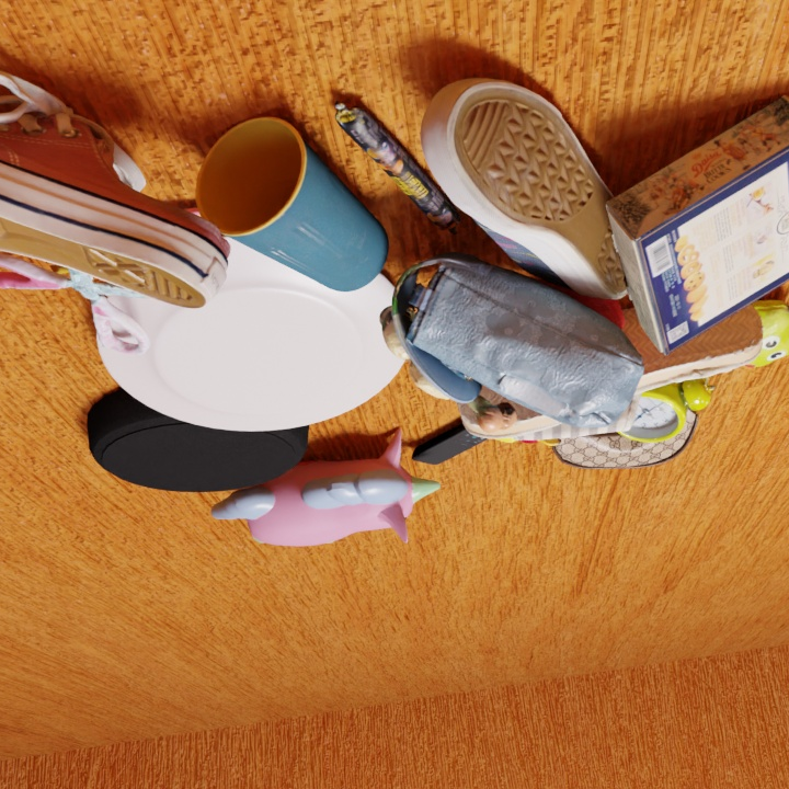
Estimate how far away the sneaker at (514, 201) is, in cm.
67.4
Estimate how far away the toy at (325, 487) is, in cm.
107.8
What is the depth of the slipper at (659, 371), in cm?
87.6
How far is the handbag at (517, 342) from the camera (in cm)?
73.9
